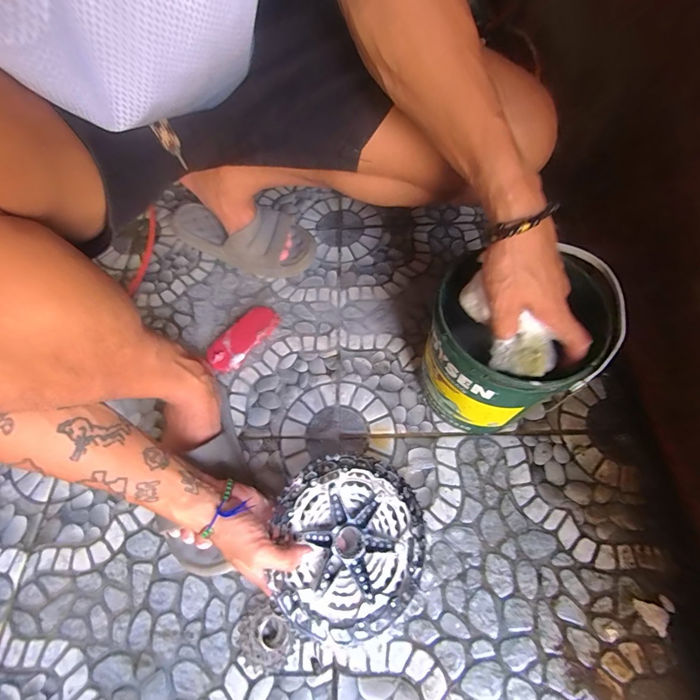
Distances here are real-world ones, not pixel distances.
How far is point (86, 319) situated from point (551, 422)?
558mm

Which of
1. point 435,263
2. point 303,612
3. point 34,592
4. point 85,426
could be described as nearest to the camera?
point 85,426

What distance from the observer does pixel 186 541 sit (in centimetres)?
44.9

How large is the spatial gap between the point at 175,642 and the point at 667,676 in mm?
542

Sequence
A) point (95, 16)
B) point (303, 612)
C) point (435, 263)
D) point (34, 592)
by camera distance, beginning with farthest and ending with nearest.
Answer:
1. point (435, 263)
2. point (34, 592)
3. point (303, 612)
4. point (95, 16)

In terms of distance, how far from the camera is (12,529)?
49.9 cm

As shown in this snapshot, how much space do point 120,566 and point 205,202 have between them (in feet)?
1.73

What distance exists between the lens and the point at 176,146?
394 mm

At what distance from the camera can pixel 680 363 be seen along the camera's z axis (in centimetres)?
45.6

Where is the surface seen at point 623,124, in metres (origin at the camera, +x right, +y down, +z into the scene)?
(0.473, -0.390, 0.633)

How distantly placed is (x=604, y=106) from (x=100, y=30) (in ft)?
2.68

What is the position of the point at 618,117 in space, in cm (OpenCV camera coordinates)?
(47.1, -40.8, 64.2)

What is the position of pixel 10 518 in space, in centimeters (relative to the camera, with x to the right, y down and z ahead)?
(-46.9, 23.3, 50.6)

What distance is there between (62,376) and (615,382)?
0.65m

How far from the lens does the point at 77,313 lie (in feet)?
0.72

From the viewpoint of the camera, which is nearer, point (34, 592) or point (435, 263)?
point (34, 592)

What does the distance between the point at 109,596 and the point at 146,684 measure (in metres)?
0.11

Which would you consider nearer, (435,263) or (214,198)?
(214,198)

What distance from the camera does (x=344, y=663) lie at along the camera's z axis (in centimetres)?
40.9

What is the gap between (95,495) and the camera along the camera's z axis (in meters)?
0.51

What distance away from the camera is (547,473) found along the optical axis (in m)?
0.49

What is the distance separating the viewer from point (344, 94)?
0.38 meters

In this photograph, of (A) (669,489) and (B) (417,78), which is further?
(A) (669,489)
